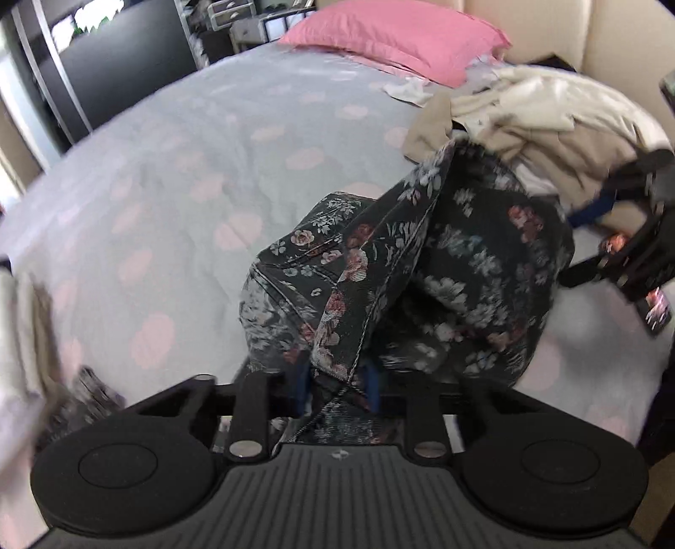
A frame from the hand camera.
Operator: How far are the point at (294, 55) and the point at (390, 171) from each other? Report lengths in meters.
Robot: Roughly 0.850 meters in a straight line.
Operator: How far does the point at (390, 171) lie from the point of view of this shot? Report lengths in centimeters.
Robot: Depth: 44.2 centimeters.
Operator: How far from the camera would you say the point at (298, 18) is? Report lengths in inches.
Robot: I'd say 49.2 inches.
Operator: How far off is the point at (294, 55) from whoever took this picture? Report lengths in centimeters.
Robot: 92.2 centimeters.
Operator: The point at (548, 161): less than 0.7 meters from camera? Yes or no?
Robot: Yes.
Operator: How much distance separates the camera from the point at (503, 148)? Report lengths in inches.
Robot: Roughly 14.3 inches from the viewpoint.
